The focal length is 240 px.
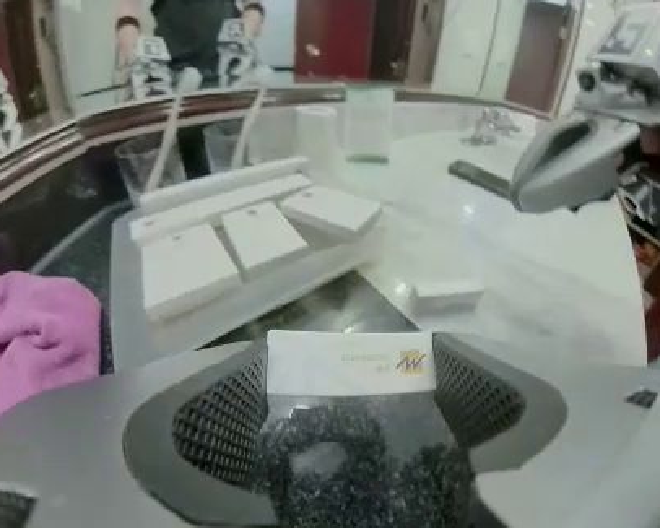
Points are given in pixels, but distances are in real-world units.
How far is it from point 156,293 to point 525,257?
15.53 inches

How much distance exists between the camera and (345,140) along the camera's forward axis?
1.383 feet

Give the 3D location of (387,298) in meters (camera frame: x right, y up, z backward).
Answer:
(0.053, -0.033, -0.228)

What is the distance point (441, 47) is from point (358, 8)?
0.82 meters

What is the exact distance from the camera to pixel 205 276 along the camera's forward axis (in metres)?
0.15

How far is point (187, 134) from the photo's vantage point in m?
0.28

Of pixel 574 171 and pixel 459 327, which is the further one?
pixel 459 327

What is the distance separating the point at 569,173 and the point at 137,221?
33.9cm

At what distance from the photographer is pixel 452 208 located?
0.35 meters

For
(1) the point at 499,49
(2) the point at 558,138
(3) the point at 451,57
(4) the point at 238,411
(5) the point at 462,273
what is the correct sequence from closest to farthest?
(4) the point at 238,411, (2) the point at 558,138, (5) the point at 462,273, (1) the point at 499,49, (3) the point at 451,57

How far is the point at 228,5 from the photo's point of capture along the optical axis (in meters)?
0.55

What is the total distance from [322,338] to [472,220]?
32.0 cm

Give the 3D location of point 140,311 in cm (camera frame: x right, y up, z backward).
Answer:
(-13.4, -3.8, -15.5)

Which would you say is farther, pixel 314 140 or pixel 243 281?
pixel 314 140

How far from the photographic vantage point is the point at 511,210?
1.193ft

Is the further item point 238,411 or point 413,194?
point 413,194

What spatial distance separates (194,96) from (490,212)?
0.48m

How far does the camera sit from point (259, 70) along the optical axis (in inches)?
11.62

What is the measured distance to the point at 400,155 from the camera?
0.50m

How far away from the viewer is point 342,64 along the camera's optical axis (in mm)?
1578

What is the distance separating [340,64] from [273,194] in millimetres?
2031

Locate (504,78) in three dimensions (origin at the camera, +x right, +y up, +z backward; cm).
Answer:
(103.2, 105.1, -97.1)

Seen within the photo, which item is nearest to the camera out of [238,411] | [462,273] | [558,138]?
[238,411]
